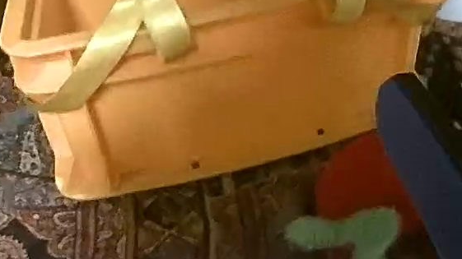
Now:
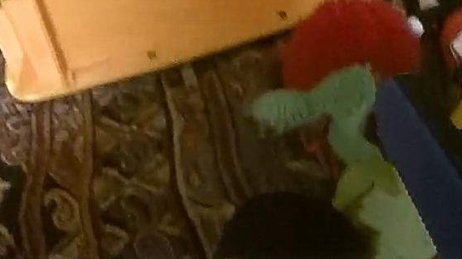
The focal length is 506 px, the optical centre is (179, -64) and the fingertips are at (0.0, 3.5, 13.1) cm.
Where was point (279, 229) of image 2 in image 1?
out of view
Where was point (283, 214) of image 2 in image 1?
out of view
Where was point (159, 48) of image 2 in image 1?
[203, 160]
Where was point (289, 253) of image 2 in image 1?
out of view
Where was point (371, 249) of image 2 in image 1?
out of view
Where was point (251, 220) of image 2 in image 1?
out of view
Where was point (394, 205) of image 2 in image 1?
out of view
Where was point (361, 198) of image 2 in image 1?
out of view
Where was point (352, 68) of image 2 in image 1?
[379, 209]
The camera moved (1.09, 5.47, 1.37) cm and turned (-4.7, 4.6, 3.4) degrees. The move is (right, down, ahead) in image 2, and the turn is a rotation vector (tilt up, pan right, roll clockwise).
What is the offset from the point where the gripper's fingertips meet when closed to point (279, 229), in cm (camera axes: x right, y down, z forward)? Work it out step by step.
In image 1: out of view, so can't triangulate
Estimated depth ≈ 16.8 cm
Right of the camera ≈ 3.8 cm
Down from the camera ≈ 11.3 cm
Offset = (right, down, depth) - fingertips = (3.8, 11.3, 16.8) - (0.0, 3.5, 13.1) = (3.8, 7.8, 3.7) cm
Between the fingers? no
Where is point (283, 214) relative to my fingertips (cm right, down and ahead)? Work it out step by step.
In image 1: out of view, so can't triangulate
Estimated depth ≈ 17.5 cm
Right of the camera ≈ 4.1 cm
Down from the camera ≈ 11.0 cm
Offset = (right, down, depth) - fingertips = (4.1, 11.0, 17.5) - (0.0, 3.5, 13.1) = (4.1, 7.5, 4.4) cm
Between the fingers? no
